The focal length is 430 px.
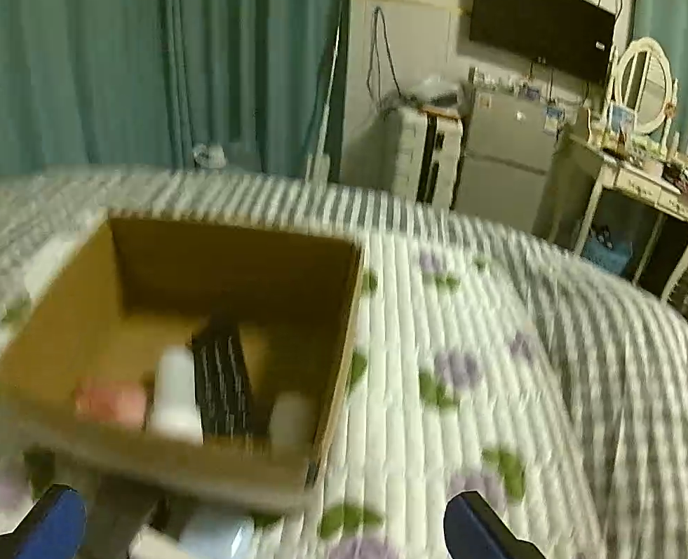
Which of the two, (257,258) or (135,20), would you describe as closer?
(257,258)

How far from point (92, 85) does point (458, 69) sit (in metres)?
1.61

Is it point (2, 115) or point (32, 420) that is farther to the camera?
point (2, 115)

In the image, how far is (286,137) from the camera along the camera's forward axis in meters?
2.21

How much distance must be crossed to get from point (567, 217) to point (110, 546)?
7.594ft

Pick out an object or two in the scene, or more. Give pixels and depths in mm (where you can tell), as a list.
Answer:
- white bottle (176, 396): 300 mm
- open cardboard box (337, 344)
- black remote (225, 379): 327 mm

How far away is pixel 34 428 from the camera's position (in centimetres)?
22.1

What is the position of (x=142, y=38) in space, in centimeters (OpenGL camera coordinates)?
(-87.4, 121.5, -168.5)

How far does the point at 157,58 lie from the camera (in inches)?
74.46

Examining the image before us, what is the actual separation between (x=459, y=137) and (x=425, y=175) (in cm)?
22.7

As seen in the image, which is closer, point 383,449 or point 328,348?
point 383,449

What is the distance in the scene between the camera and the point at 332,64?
2002 millimetres

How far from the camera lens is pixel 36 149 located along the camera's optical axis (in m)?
1.14

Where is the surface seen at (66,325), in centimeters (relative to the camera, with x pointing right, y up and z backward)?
(-21.7, -2.8, -28.9)

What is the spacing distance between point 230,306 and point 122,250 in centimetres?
11.4

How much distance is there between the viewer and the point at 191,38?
6.297 ft

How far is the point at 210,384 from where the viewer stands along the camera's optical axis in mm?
321

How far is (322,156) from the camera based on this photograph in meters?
2.16
